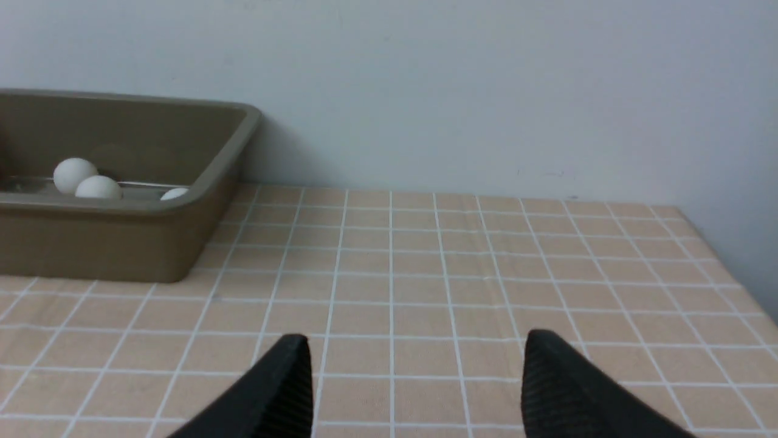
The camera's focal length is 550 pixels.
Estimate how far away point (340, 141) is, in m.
0.595
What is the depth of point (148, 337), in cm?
39.9
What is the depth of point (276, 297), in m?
0.445
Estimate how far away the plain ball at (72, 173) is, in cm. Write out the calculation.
Actual size: about 3.8 cm
Opposite edges: (56, 187), (87, 161)
Apparent size = sqrt((87 - 56)^2 + (187 - 161)^2) = 40 px
Distance = focal length * actual size / apparent size = 550 * 3.8 / 40 = 52.2 cm
